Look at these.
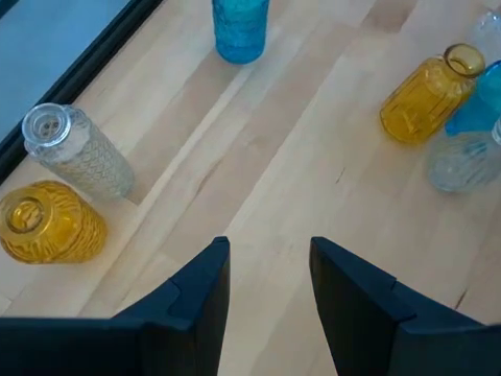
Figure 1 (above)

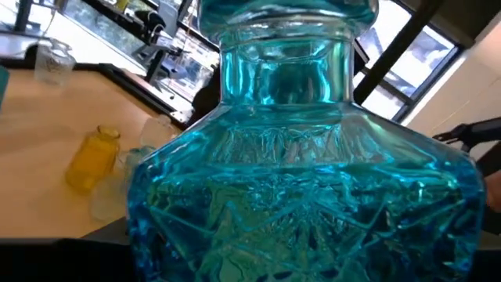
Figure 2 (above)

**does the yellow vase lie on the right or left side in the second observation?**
left

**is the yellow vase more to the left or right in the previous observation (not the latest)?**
right

